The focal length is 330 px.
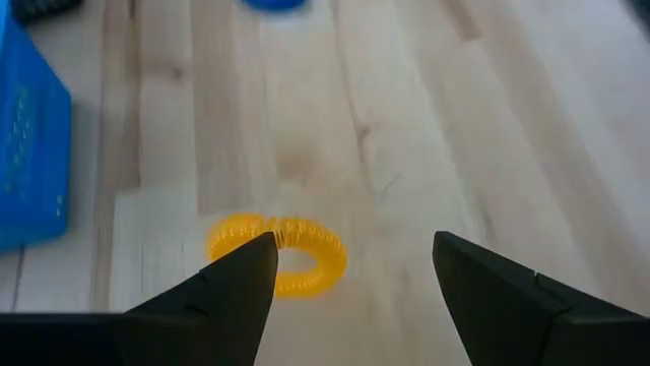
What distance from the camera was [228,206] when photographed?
0.17 meters

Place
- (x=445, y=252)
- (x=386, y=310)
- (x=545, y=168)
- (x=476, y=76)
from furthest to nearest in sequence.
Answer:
(x=476, y=76) → (x=545, y=168) → (x=386, y=310) → (x=445, y=252)

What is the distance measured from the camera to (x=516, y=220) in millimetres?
159

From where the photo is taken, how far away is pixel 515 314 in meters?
0.07

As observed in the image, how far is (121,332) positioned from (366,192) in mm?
138

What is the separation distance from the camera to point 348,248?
0.16m

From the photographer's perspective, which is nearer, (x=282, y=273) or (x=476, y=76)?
(x=282, y=273)

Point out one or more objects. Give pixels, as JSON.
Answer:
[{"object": "small yellow coiled ring", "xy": [279, 253]}]

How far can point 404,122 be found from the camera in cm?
18.0

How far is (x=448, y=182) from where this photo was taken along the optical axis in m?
0.17

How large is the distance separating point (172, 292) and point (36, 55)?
17.3 cm

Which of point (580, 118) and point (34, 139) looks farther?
point (580, 118)

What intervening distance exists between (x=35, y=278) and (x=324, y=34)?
20.4 centimetres

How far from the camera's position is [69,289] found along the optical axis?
156 mm

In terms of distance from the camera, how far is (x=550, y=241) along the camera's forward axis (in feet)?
0.51

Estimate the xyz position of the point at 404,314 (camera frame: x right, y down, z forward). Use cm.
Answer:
(3.4, 5.7, 14.6)

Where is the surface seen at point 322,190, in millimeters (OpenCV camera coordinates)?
(-3, 2, 168)

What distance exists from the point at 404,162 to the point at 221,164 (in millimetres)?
97
